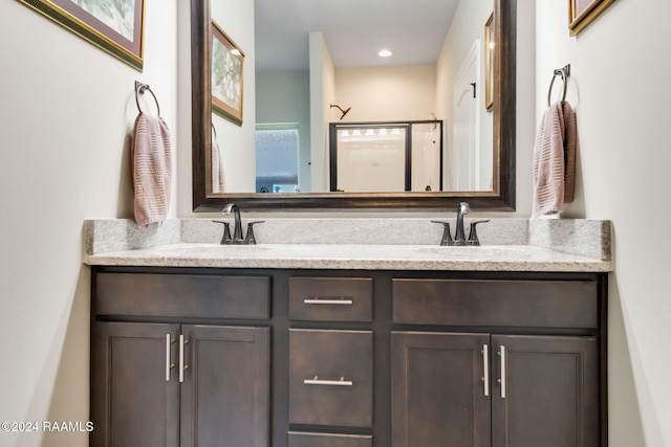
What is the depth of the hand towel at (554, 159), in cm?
125.6
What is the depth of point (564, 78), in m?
1.292
